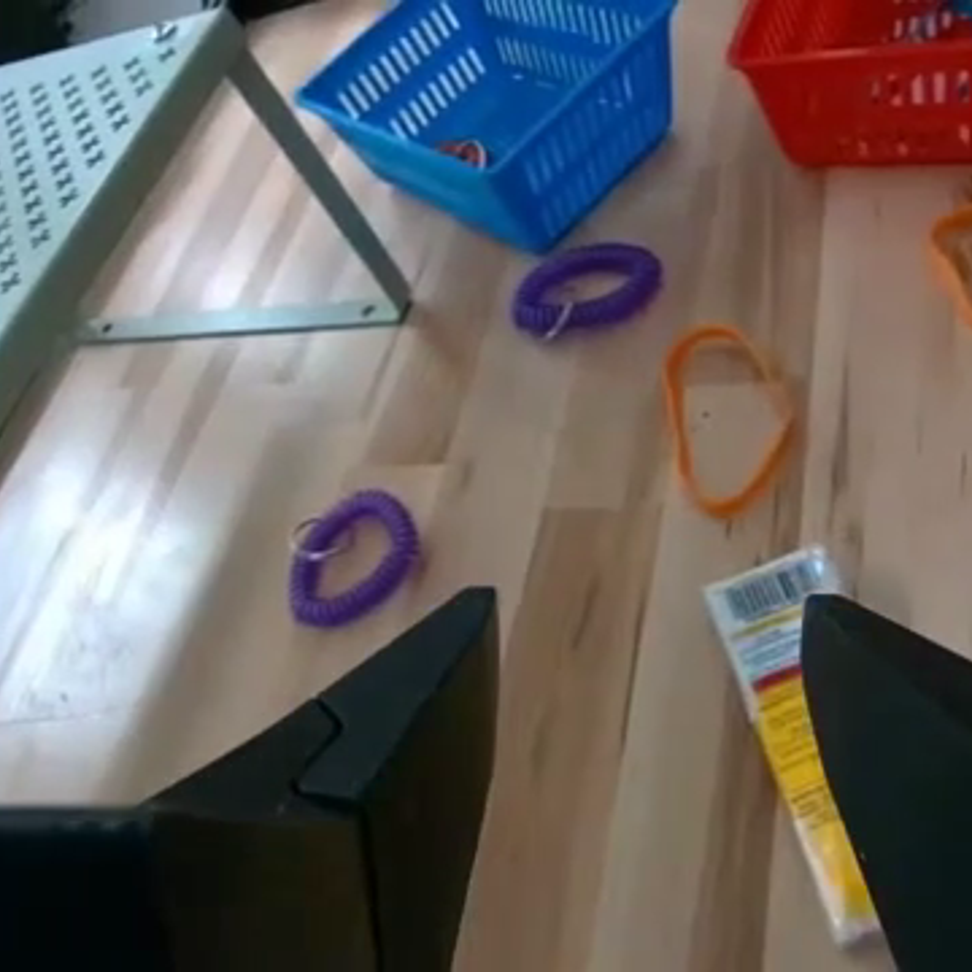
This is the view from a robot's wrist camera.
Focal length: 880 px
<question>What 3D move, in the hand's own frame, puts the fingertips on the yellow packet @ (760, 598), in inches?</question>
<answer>right: 1.7 inches; down: 2.1 inches; forward: 4.8 inches</answer>
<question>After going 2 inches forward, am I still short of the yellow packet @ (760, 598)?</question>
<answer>yes</answer>
